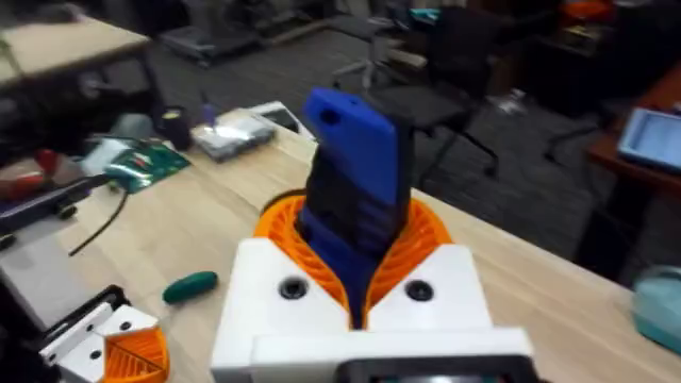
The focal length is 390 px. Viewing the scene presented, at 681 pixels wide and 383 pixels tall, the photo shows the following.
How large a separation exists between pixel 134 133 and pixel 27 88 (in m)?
1.130

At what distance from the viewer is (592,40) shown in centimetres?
265.2

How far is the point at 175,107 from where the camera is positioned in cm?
103.0

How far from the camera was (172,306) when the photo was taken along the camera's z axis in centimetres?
65.1

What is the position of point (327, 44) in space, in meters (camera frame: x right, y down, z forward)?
(-0.195, -1.543, 4.228)

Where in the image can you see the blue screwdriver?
(351, 186)

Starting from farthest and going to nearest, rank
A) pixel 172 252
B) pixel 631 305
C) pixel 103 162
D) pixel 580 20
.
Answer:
pixel 580 20, pixel 103 162, pixel 172 252, pixel 631 305

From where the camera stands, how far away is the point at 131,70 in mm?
3677

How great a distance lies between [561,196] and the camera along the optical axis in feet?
6.972

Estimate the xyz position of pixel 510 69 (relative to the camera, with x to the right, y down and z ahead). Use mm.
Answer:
(1248, -881, 2940)

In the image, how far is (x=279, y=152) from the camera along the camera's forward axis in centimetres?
102.0

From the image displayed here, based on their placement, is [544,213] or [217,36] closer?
[544,213]

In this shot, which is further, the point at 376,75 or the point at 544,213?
the point at 376,75

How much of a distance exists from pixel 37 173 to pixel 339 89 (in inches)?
97.72

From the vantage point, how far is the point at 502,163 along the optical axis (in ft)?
7.847

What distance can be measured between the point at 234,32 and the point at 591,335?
173.14 inches

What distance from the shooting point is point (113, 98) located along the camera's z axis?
2268 millimetres

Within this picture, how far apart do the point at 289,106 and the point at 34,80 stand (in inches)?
63.13
